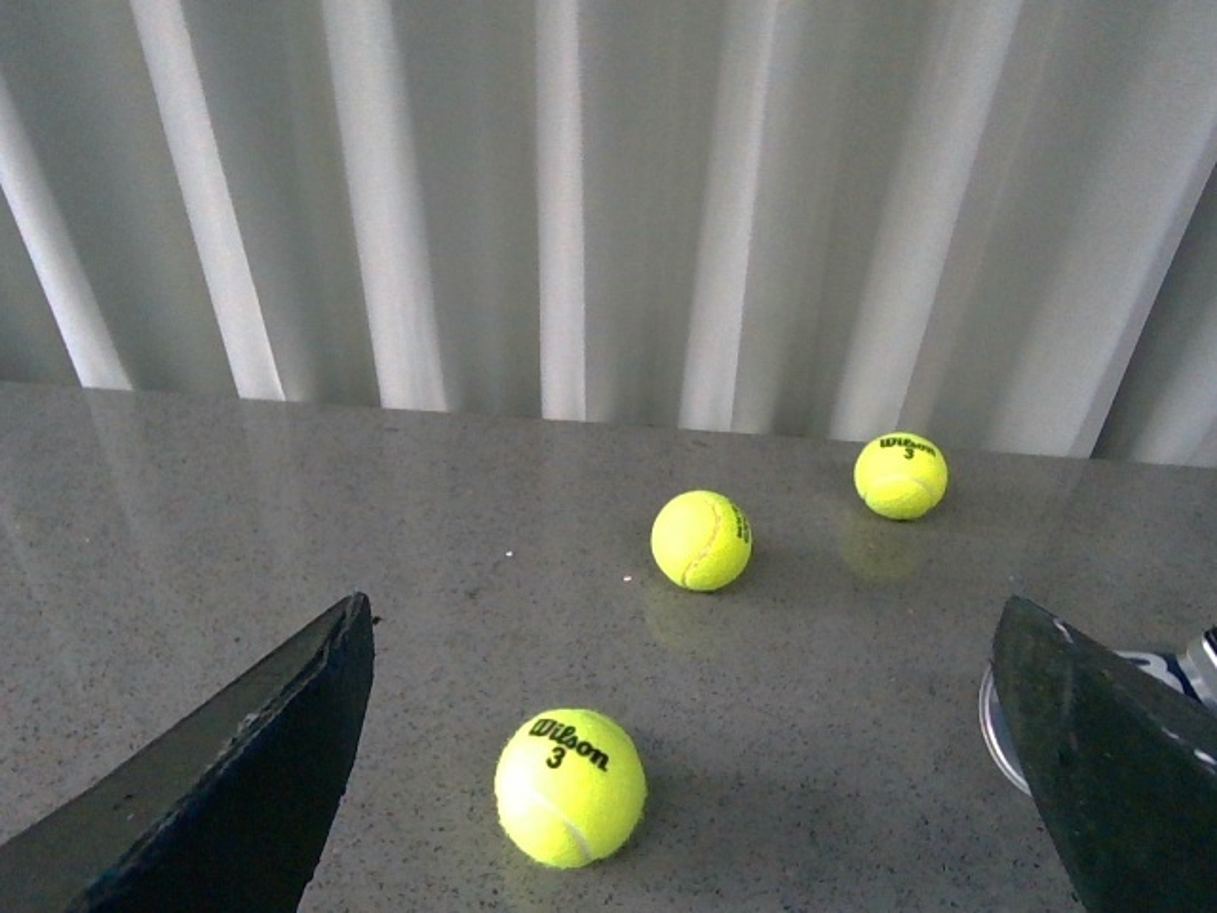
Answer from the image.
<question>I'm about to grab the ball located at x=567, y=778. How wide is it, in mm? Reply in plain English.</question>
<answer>For the ball located at x=567, y=778, the width is 67 mm.</answer>
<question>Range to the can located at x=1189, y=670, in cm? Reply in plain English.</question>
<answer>The camera sees the can located at x=1189, y=670 at a depth of 34.8 cm.</answer>
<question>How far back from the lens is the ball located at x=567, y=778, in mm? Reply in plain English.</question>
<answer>The camera is separated from the ball located at x=567, y=778 by 324 mm.</answer>
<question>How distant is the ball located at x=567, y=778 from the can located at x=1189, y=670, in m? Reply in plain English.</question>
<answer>As the crow flies, the can located at x=1189, y=670 to the ball located at x=567, y=778 is 0.290 m.</answer>
